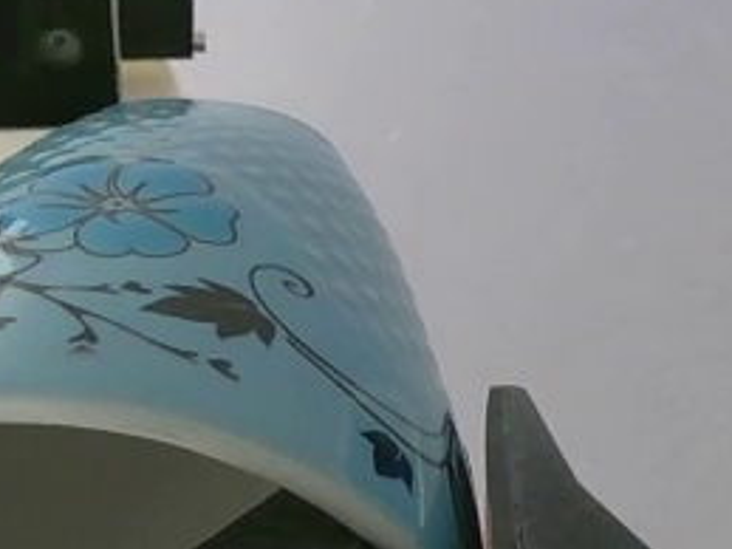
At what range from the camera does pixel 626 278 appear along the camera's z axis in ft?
2.330

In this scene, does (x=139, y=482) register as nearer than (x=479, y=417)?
Yes

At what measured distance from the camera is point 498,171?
69.6cm

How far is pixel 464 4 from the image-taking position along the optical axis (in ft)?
2.182

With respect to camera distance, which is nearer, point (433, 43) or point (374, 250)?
point (374, 250)

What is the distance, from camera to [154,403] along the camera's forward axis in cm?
9.1

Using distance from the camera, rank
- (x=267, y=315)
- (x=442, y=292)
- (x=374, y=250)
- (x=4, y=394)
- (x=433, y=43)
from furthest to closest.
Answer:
1. (x=442, y=292)
2. (x=433, y=43)
3. (x=374, y=250)
4. (x=267, y=315)
5. (x=4, y=394)

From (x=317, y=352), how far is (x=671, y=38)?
0.602 m

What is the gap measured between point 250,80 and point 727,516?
43.9 centimetres

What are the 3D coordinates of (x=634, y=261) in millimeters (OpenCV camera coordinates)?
(174, -8, 706)

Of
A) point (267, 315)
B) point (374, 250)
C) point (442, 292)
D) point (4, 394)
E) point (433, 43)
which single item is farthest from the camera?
point (442, 292)

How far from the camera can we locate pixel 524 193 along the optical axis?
2.293 ft

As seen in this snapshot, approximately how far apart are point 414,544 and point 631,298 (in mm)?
641

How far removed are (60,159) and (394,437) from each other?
6.2cm

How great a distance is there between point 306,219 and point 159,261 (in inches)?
1.09

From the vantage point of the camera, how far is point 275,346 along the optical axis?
0.105 meters

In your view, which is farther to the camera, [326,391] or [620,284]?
[620,284]

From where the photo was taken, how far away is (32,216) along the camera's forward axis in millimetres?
120

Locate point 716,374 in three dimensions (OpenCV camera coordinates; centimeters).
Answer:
(23.5, 6.7, 72.6)

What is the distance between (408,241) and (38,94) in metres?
0.479

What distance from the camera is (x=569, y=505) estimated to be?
0.323 feet

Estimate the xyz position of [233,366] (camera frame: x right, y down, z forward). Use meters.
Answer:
(-0.011, 0.008, 0.099)

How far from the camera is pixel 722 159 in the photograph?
0.679 meters
